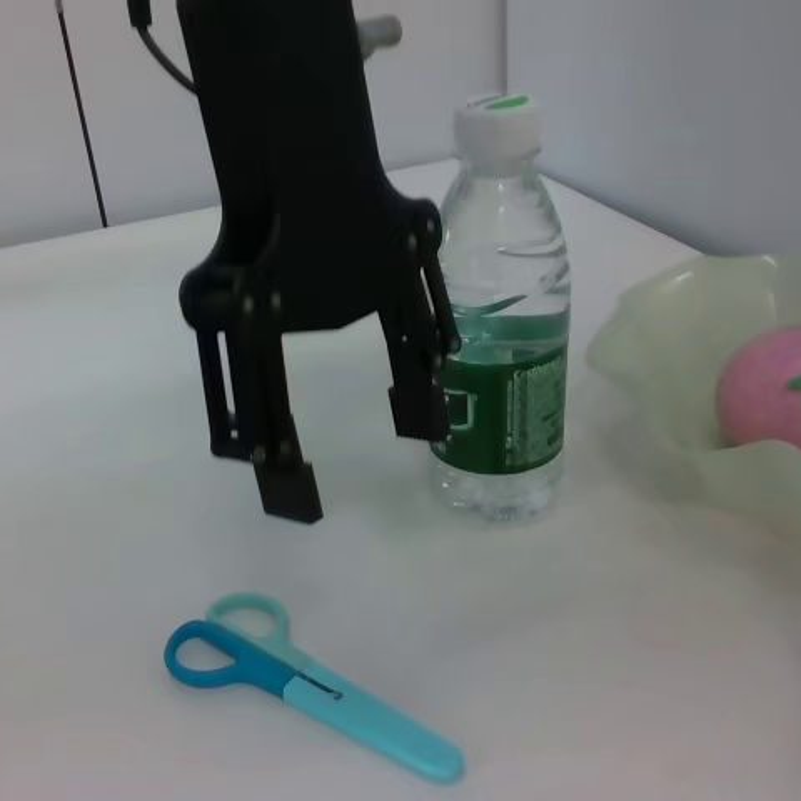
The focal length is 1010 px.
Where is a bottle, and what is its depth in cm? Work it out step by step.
Pixel: (498, 466)
Edges: (496, 519), (511, 96)
Apparent size = √((511 − 496)² + (519 − 96)²) = 423 px
True size ≈ 17.8 cm
Depth = focal length × true size / apparent size = 1010 × 17.8 / 423 = 42.5 cm
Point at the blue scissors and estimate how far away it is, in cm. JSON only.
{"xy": [267, 663], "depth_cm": 37.5}
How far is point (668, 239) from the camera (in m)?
0.71
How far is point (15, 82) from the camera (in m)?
0.79
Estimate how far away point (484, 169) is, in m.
0.38
